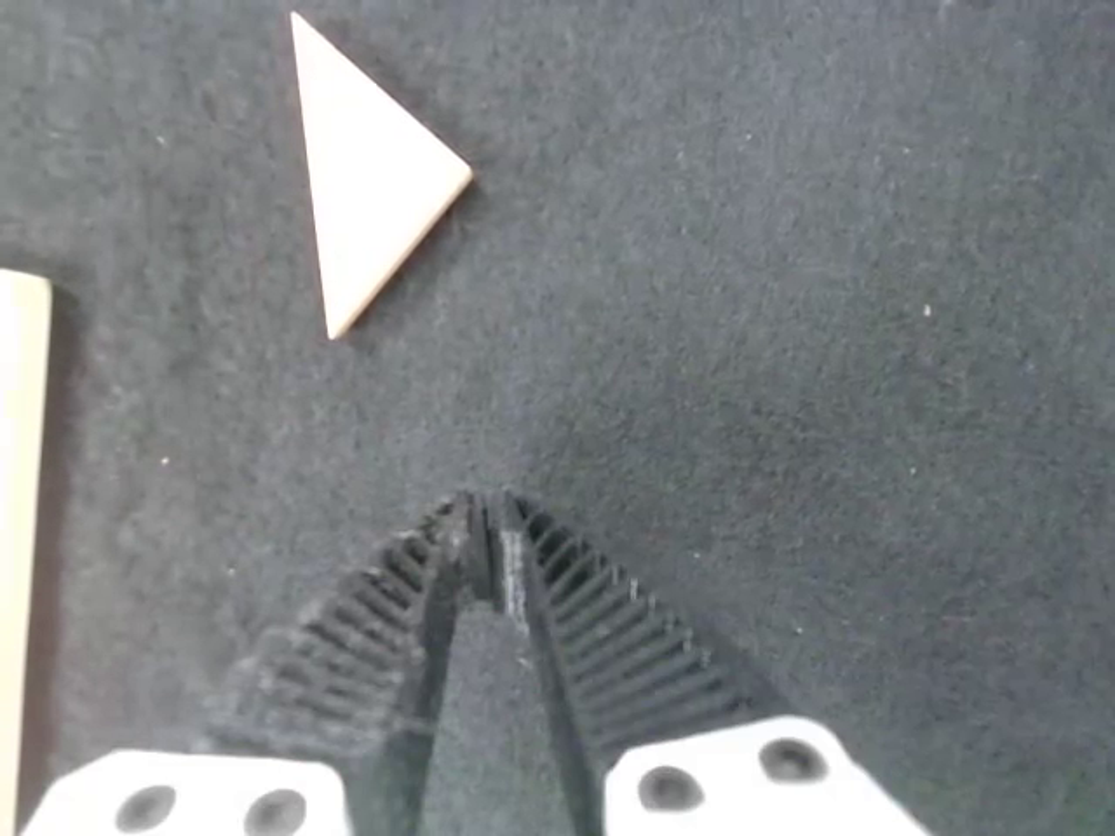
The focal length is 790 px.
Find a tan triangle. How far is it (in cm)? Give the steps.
Location: (364, 173)
Edges: (308, 176), (462, 158)
Apparent size = sqrt((462 - 308)^2 + (176 - 158)^2) = 155 px
Physical size ≈ 2.4 cm
Depth = focal length * physical size / apparent size = 790 * 2.4 / 155 = 12.2 cm
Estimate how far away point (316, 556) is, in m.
0.14
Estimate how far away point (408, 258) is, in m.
0.13
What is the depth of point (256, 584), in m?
0.14
